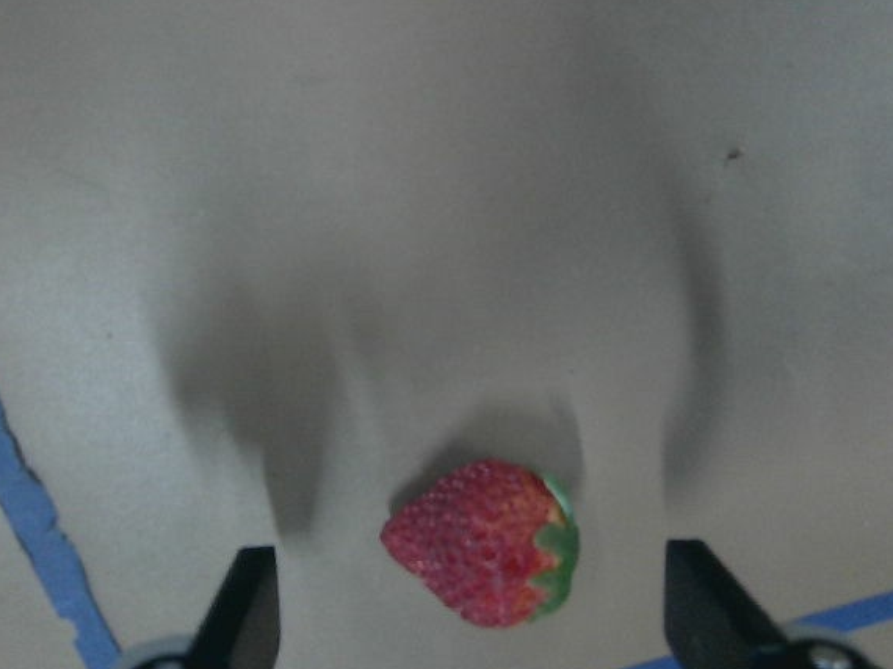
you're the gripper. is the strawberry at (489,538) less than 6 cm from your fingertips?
yep
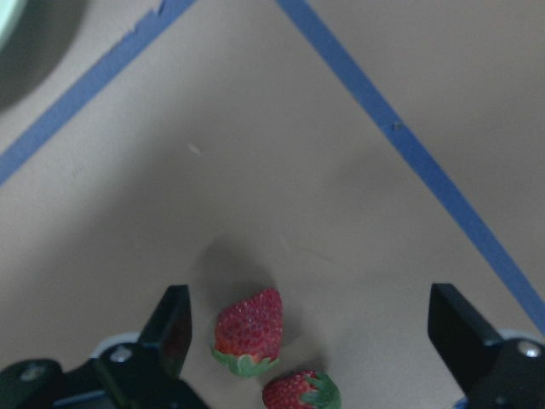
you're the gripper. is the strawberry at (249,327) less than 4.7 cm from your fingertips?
yep
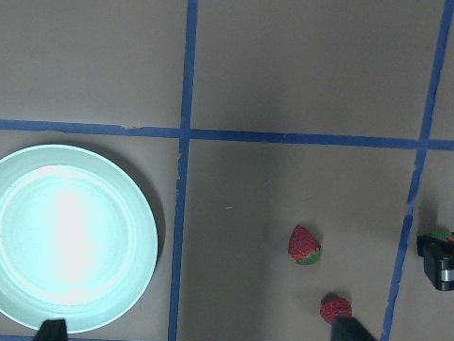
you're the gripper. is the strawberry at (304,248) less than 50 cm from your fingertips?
yep
